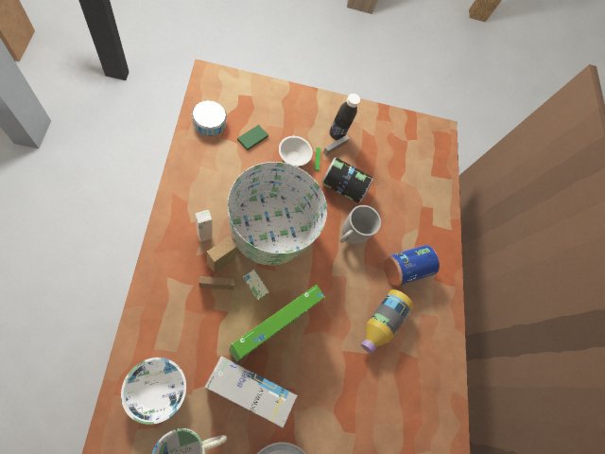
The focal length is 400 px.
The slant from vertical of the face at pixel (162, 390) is 90 deg.
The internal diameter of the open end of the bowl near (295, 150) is 0.077 meters.
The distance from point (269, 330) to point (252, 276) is 0.175 meters.
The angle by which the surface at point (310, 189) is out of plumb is 4 deg.
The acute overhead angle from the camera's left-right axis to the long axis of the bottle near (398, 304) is 51 deg.
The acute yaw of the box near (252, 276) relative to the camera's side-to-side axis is 55 deg.
